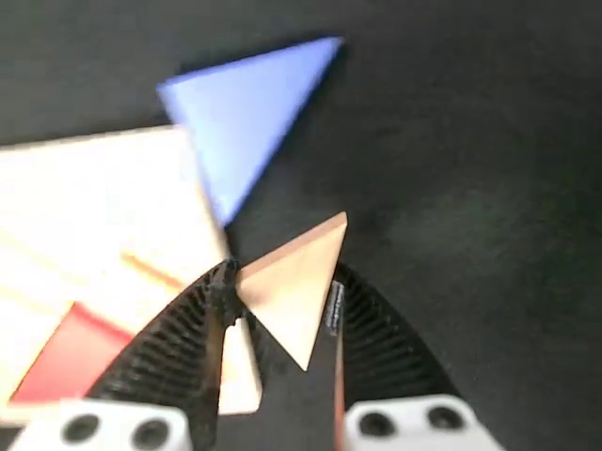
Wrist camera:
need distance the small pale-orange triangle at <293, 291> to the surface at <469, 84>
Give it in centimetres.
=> Roughly 7.7 centimetres
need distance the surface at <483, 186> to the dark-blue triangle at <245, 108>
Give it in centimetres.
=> Roughly 7.8 centimetres
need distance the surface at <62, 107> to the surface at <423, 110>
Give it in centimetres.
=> Roughly 10.9 centimetres
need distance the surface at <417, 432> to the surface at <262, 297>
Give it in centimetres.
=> Roughly 5.7 centimetres
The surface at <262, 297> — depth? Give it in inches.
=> Roughly 4.7 inches
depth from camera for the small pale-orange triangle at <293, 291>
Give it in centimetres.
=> Roughly 11.8 centimetres
